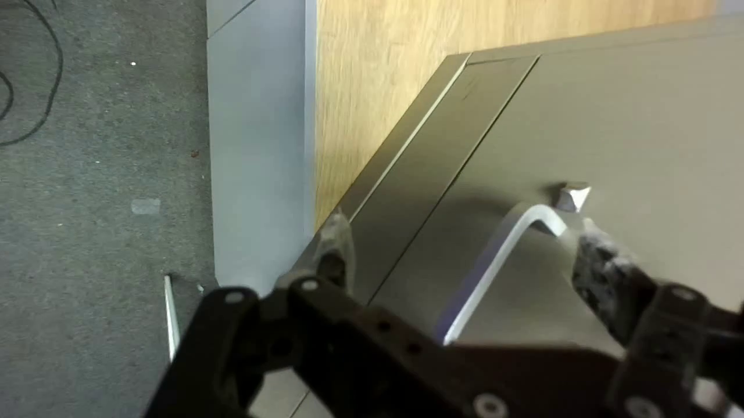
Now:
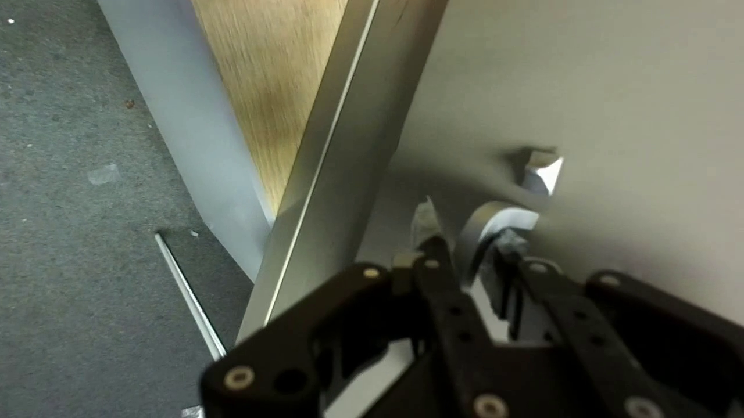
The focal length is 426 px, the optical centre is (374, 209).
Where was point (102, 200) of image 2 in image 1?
[134, 228]
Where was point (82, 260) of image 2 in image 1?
[89, 280]
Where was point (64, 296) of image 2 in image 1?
[56, 310]
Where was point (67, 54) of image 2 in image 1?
[163, 100]
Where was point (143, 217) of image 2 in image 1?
[162, 257]
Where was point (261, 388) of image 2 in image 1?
on the gripper
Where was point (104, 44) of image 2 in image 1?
[196, 102]
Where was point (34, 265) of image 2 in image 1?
[45, 269]
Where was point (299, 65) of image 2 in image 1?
[374, 120]
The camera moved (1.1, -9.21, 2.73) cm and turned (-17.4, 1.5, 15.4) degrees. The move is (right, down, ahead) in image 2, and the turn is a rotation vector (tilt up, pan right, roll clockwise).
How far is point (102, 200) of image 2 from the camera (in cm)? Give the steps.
Match in image 1: (134, 228)
Lens distortion: small
With the camera's turn undone = (134, 228) rotated by (17.4, -1.5, -15.4) degrees = (113, 165)
Disparity in y = 165 - 200 = -35 px
Pixels from centre = 165 - 209 = -44 px
Depth = (focal length · move down - pixels from centre · move ahead) / disparity = (426 · (-9.21) - (-44) · 2.73) / (-35) = (-3923.46 - (-120.12)) / (-35) = -3803.34 / (-35) = 108.7 cm
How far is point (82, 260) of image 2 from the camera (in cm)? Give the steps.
Match in image 1: (89, 280)
Lens distortion: small
With the camera's turn undone = (89, 280) rotated by (17.4, -1.5, -15.4) degrees = (93, 225)
Disparity in y = 225 - 260 = -35 px
Pixels from centre = 225 - 209 = 16 px
Depth = (focal length · move down - pixels from centre · move ahead) / disparity = (426 · (-9.21) - 16 · 2.73) / (-35) = (-3923.46 - 43.68) / (-35) = -3967.14 / (-35) = 113.3 cm
